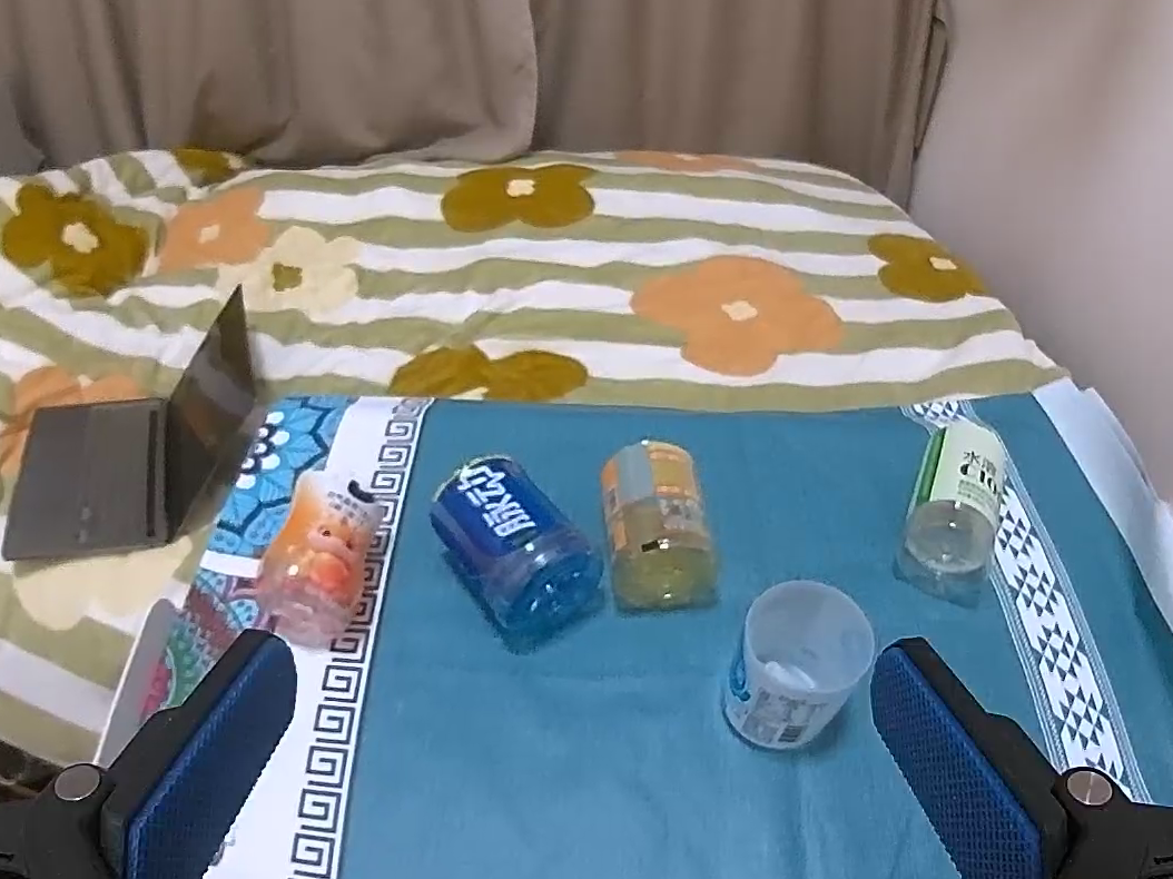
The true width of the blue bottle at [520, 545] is 2.7 in.
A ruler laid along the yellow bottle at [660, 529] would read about 3.9 in.
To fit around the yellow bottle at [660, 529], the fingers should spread 2.2 in.
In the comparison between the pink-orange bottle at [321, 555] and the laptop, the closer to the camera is the pink-orange bottle.
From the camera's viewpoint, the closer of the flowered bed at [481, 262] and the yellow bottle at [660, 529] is the yellow bottle.
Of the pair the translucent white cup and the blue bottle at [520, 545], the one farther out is the blue bottle.
